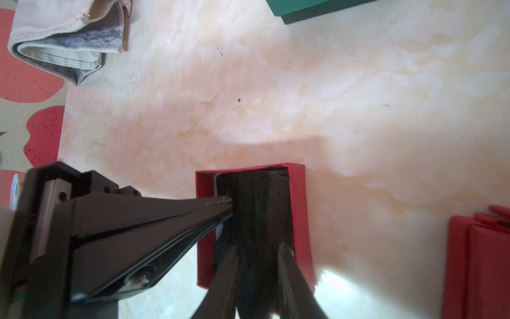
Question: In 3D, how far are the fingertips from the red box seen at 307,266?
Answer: 3.9cm

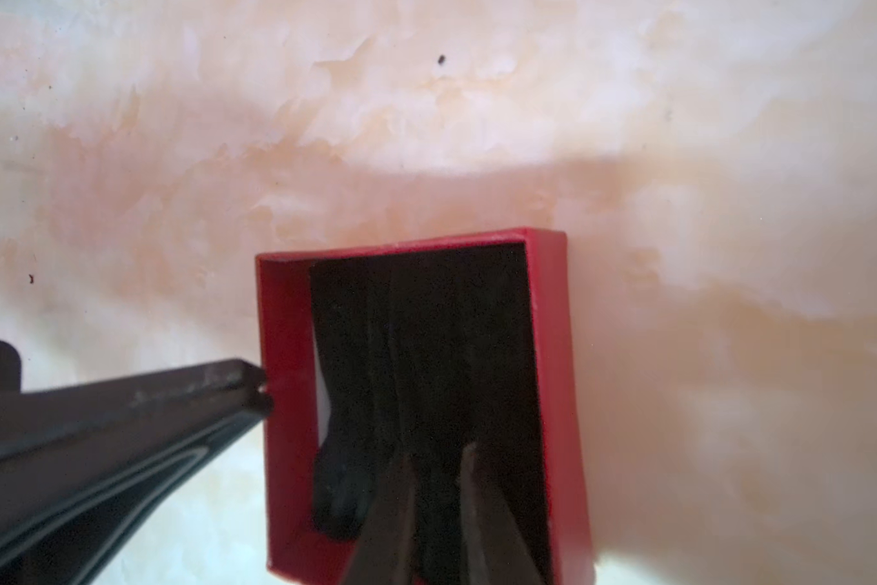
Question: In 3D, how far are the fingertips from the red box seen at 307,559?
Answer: 5.8cm

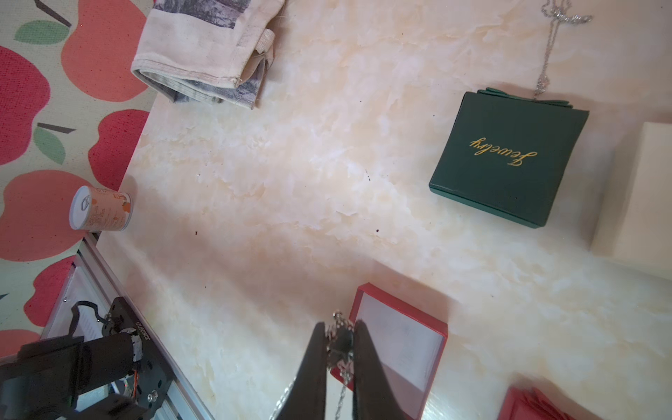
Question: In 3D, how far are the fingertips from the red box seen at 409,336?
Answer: 15.8cm

